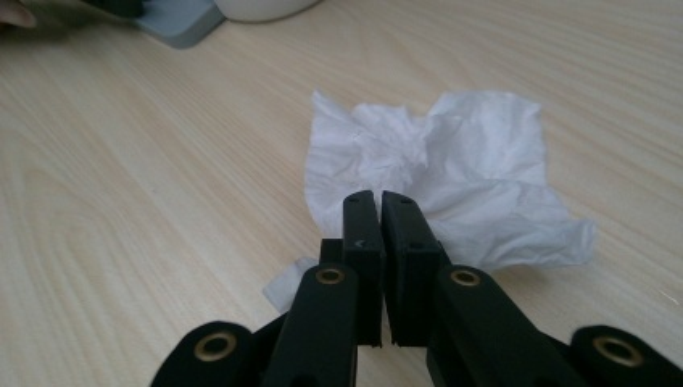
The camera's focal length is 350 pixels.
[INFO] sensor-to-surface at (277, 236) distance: 0.146 m
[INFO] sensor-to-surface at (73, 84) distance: 0.210 m
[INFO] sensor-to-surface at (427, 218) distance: 0.126 m
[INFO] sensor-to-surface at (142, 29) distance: 0.227 m
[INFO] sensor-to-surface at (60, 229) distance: 0.161 m
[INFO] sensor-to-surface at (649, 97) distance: 0.155 m
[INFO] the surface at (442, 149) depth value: 0.145 m
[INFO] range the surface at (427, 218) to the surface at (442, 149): 0.035 m
